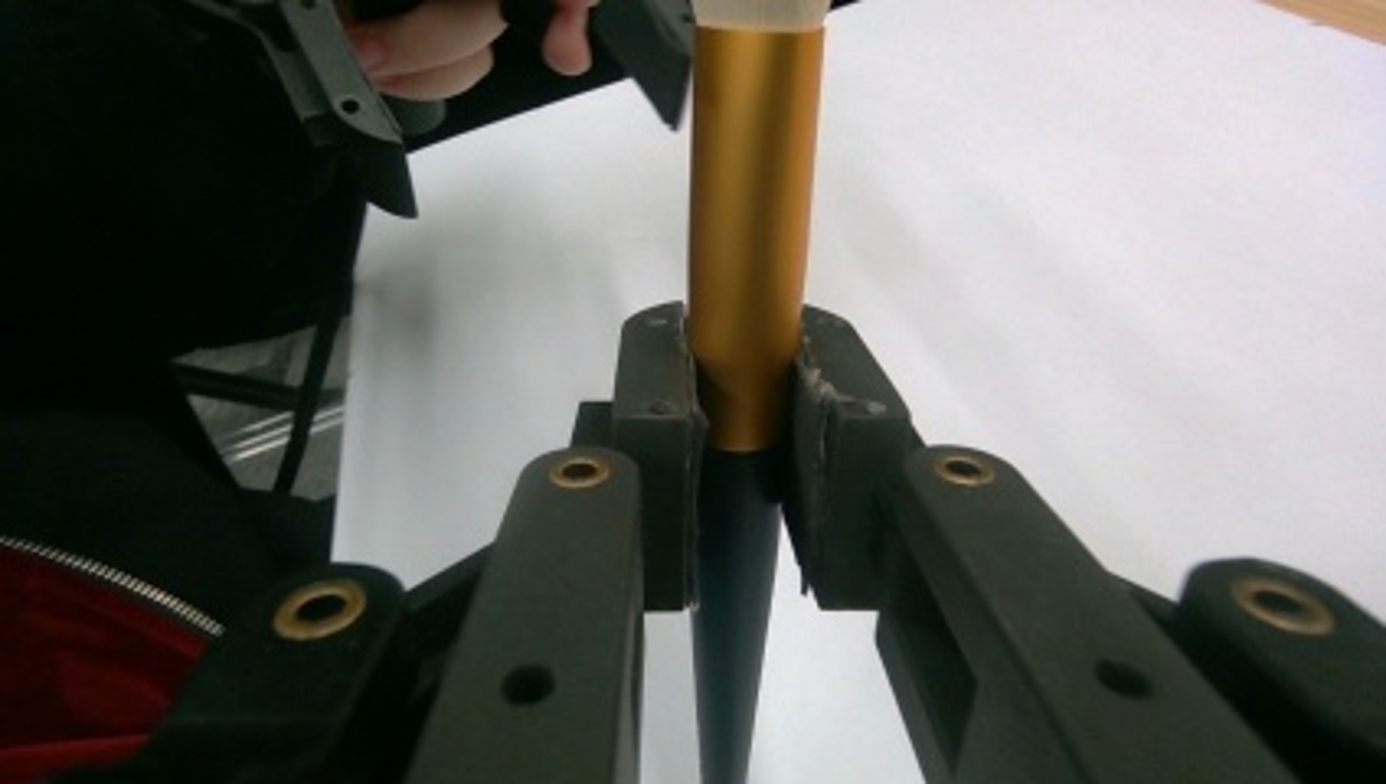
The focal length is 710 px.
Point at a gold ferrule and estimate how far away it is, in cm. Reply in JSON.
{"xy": [756, 70], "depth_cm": 7.9}
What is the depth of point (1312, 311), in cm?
23.6
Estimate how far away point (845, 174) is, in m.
0.345
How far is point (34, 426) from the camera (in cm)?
28.5
